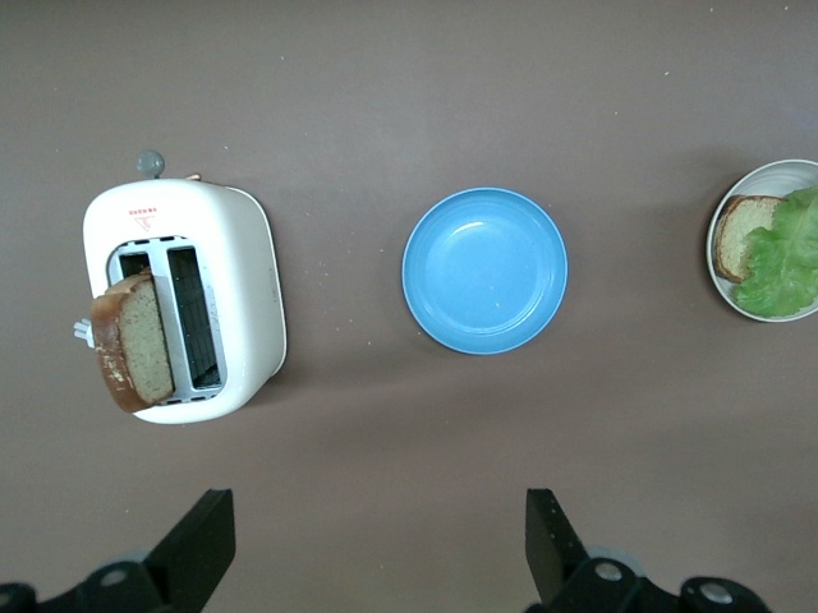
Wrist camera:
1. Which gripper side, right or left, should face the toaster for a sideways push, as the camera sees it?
Left.
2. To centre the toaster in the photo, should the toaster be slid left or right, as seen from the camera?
Right.
